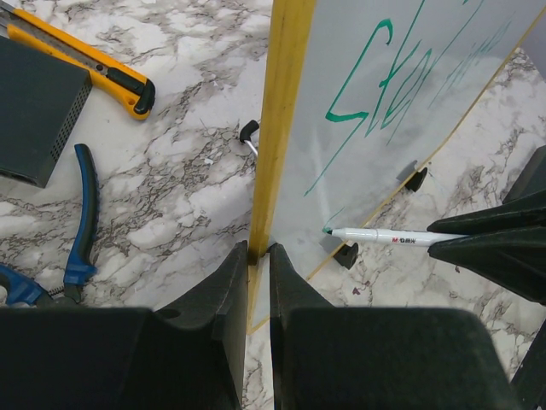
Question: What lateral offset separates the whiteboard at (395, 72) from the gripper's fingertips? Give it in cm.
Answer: 4.9 right

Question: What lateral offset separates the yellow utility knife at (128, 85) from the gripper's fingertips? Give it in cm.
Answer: 12.0 left

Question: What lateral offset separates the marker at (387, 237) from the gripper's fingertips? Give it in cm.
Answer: 8.0 right

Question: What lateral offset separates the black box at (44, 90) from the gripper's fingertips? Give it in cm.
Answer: 17.2 left

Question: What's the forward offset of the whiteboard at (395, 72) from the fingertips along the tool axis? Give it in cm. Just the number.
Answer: 3.1

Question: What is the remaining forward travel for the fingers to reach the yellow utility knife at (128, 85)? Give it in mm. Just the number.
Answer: 183

